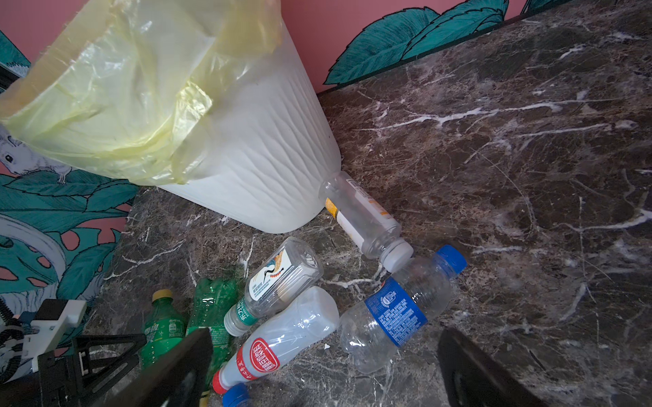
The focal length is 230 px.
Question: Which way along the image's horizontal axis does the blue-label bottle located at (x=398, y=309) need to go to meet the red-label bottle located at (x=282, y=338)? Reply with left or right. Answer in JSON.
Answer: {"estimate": "left"}

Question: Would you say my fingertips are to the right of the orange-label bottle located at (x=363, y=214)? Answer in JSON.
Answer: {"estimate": false}

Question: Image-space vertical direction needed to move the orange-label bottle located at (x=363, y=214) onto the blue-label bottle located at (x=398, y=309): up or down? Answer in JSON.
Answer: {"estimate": "down"}

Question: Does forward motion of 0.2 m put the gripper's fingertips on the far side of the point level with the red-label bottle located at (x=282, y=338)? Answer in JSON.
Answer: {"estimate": true}

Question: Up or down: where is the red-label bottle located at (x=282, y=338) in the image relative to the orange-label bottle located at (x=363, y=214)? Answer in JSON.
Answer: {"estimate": "down"}

